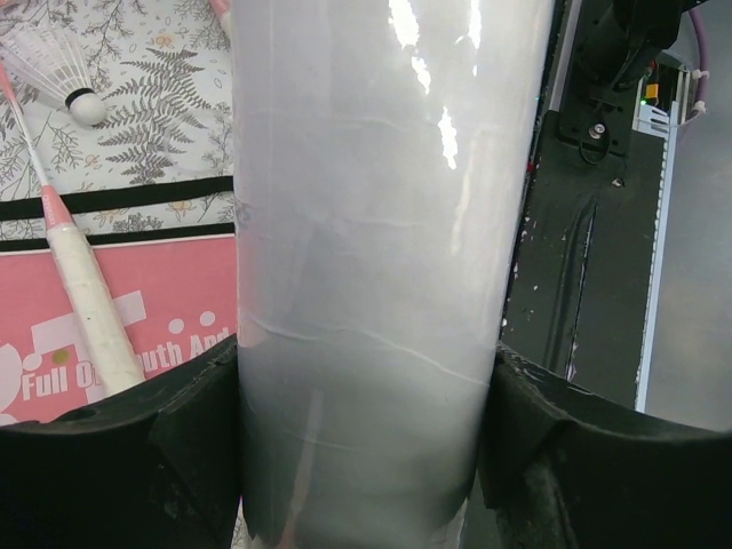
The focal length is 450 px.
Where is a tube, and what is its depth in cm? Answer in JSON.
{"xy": [384, 113], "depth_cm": 7.1}
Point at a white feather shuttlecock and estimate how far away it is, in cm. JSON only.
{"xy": [44, 54], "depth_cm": 41.3}
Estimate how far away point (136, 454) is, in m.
0.065
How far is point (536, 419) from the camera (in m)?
0.081
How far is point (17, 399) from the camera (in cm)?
31.7
